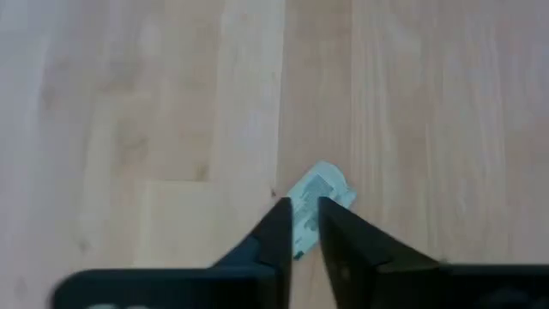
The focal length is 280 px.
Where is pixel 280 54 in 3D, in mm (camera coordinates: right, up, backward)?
(2, 73, -196)

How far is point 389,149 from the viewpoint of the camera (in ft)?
0.579

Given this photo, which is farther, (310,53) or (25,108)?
(25,108)

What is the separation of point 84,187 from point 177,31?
0.133 meters

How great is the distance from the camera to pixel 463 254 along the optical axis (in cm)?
16.2

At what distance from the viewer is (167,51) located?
207 millimetres

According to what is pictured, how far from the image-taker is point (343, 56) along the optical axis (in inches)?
7.48

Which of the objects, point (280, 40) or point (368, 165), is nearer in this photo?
point (368, 165)

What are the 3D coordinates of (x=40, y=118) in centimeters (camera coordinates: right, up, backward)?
(-18.2, 3.0, -21.2)

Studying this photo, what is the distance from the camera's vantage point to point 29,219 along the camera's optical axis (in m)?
0.199

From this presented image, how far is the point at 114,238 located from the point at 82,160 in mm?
63

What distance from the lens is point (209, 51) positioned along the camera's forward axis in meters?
0.203

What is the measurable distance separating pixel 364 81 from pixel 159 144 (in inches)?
5.83

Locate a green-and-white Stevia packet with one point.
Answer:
[313,202]

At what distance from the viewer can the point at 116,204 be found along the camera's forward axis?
0.633ft

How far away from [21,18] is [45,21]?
2.3cm

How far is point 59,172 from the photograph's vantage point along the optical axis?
20.2 cm

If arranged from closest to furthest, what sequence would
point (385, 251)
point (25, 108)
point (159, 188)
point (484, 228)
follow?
point (385, 251) < point (484, 228) < point (159, 188) < point (25, 108)
